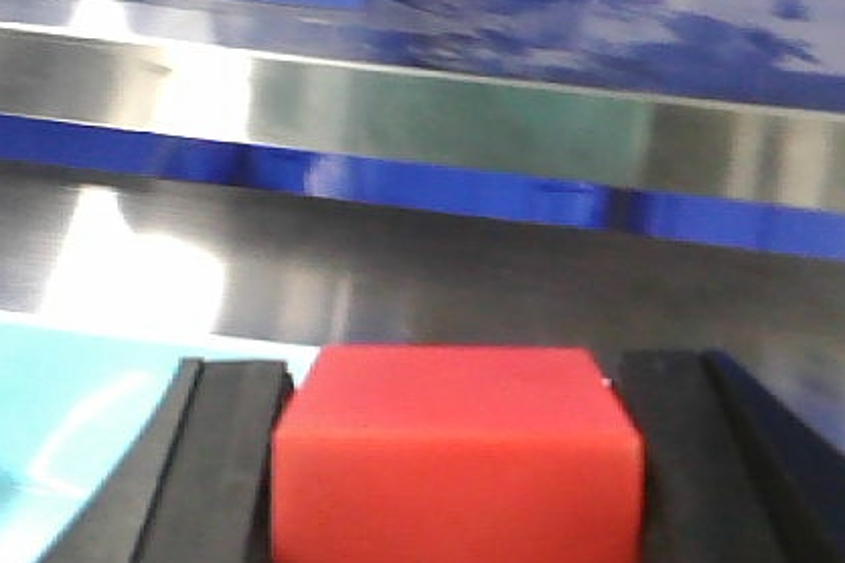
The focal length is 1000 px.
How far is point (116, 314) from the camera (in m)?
0.512
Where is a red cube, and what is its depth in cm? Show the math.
Location: (458, 483)
Opposite edges: (274, 508), (641, 508)
Apparent span = 641 - 274 = 367 px
Physical span ≈ 3.3 cm
Depth = focal length · physical span / apparent span = 1000 · 3.3 / 367 = 9.0 cm
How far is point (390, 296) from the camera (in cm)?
52.4
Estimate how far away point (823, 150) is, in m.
0.485
